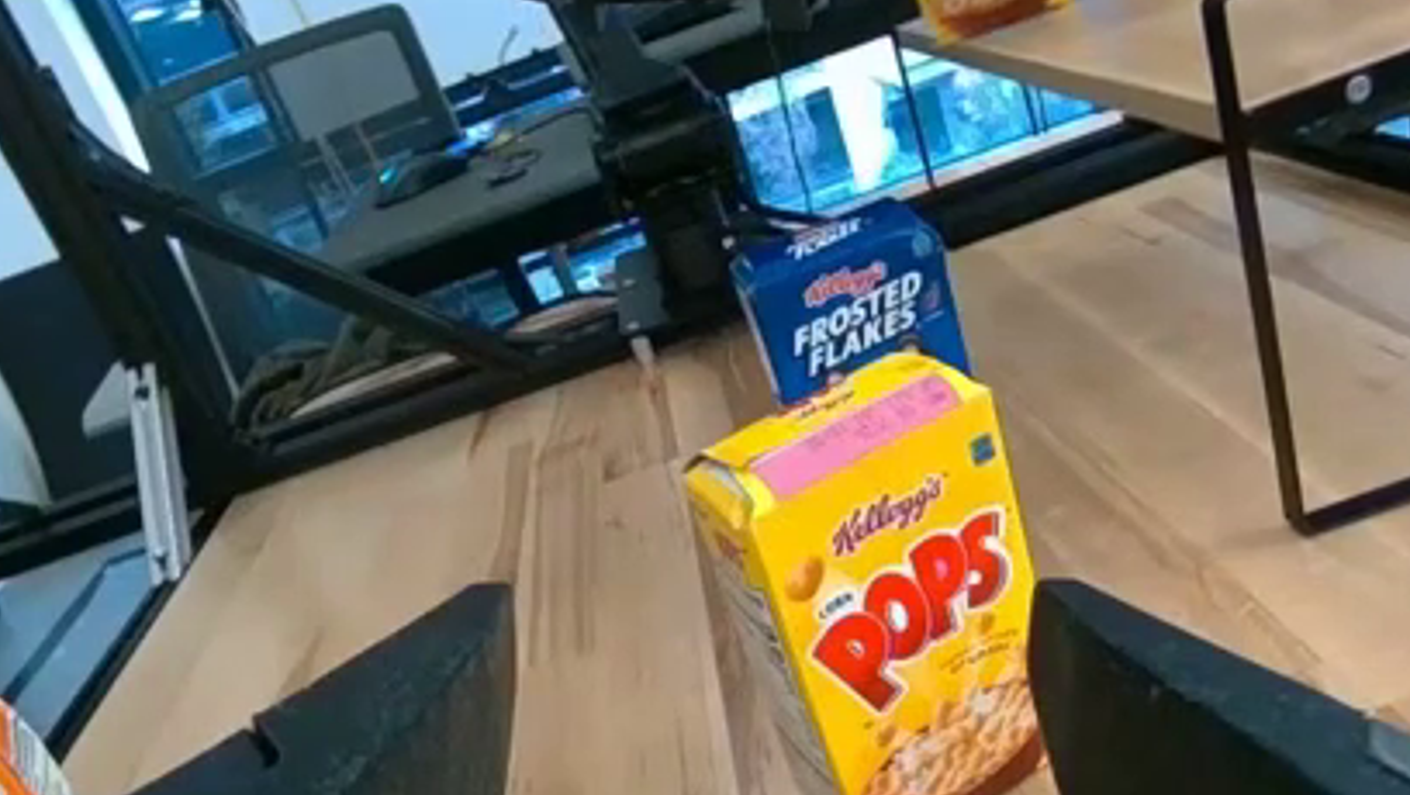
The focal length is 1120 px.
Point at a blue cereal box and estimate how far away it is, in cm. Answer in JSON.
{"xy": [841, 288], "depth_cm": 41.7}
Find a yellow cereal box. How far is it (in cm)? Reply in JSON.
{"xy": [855, 516], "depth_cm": 27.2}
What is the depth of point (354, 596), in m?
0.580
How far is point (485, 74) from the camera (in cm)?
328.9
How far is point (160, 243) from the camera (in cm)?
74.5
